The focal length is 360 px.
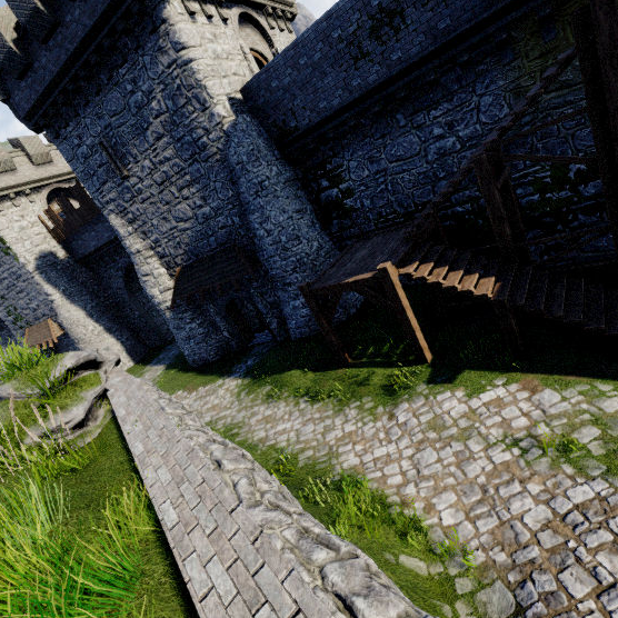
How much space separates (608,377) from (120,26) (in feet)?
59.0

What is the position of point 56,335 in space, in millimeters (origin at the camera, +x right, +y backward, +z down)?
(-18223, -26571, 1833)

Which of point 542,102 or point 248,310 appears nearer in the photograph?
point 542,102

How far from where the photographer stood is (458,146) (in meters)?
11.3

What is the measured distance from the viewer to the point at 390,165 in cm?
1290

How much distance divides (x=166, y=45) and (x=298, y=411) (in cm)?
1365

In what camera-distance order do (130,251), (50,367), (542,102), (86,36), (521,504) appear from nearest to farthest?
(521,504) < (50,367) < (542,102) < (86,36) < (130,251)

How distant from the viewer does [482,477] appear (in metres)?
6.51

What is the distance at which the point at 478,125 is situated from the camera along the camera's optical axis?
10.7m

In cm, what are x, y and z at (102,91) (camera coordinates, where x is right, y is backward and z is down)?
(-848, -1481, -899)

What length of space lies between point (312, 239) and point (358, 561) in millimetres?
12409

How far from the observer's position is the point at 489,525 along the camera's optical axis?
5.76 m

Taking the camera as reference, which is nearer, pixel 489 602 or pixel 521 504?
pixel 489 602

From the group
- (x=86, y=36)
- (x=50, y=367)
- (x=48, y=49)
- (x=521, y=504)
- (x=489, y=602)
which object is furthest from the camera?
(x=48, y=49)

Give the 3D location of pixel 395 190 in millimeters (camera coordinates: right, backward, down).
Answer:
(3312, -13357, -4547)

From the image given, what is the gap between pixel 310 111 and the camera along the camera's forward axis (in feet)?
42.4

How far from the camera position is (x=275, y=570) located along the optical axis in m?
2.04

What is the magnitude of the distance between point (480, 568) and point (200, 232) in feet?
51.2

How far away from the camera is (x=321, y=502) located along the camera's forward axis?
6.90 metres

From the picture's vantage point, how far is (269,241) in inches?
573

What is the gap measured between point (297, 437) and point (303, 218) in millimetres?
8479

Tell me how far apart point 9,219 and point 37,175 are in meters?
3.83
